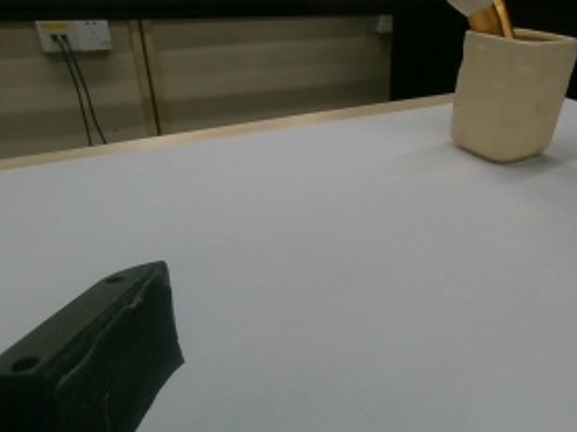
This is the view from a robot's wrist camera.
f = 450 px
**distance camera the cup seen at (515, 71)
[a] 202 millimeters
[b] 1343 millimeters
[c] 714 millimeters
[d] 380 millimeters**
d

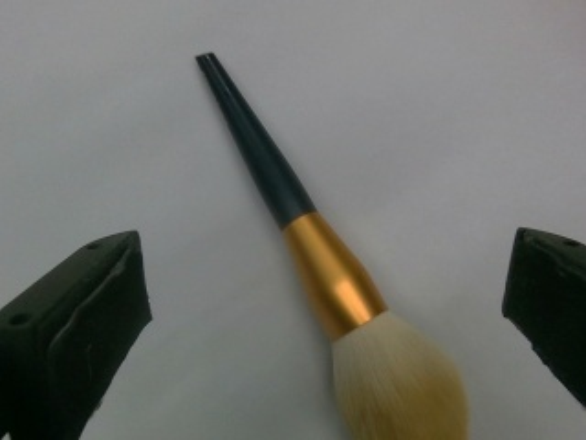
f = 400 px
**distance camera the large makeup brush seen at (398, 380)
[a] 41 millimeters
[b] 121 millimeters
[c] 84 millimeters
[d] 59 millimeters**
b

